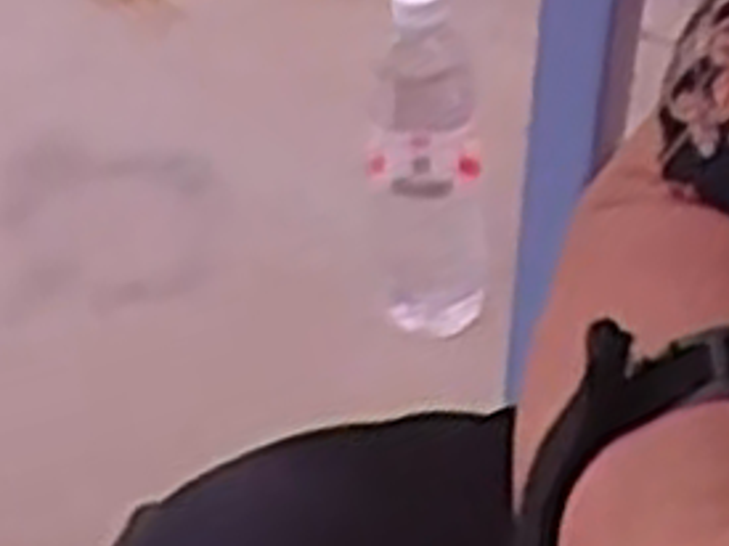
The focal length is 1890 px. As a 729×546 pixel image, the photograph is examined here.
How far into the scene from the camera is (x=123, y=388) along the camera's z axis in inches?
47.30

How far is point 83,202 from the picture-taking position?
1367 mm

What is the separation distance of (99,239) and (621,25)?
0.788 meters

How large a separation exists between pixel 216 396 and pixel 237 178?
19.7 cm

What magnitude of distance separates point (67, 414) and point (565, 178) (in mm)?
638

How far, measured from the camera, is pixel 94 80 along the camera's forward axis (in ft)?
4.848

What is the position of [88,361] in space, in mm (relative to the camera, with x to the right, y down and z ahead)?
(-174, 56, 1199)

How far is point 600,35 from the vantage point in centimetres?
58.6

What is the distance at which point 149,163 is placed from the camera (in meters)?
1.391

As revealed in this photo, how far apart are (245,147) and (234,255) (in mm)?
122

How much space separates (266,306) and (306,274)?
0.110 feet

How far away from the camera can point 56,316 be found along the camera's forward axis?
4.104 ft

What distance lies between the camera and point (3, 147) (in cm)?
142.0

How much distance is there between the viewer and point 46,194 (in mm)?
1386

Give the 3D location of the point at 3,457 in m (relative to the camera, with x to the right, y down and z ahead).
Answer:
(-0.224, 0.115, 1.180)

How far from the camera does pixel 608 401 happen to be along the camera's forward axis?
0.254 meters

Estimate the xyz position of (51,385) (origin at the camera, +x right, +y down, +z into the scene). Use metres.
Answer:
(-0.196, 0.071, 1.192)
